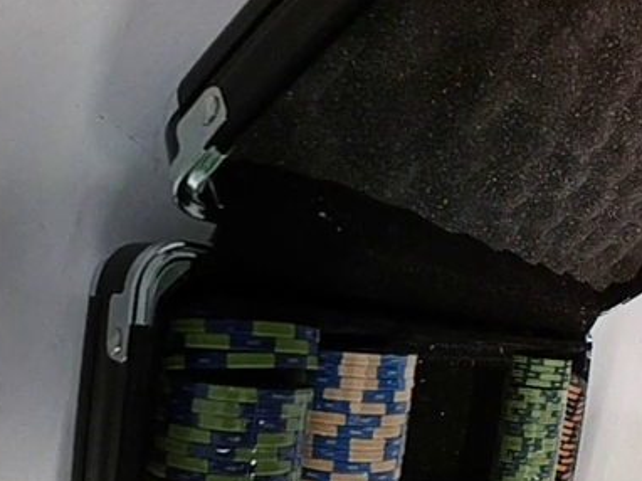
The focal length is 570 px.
nearest pick (the point at <530, 377>, the point at <276, 332>) ... The point at <276, 332>
less depth (the point at <313, 385> vs the point at <609, 471>) ... The point at <313, 385>
the point at <276, 332> distance from the point at <313, 385> ... 0.020 m
range to the point at <385, 71> ... 0.117 m
camera-to-point at <78, 121> distance ... 0.138 m
direct distance the point at <78, 121>–the point at <530, 377> ... 0.222 m
the point at <600, 29> depth value ... 0.122 m
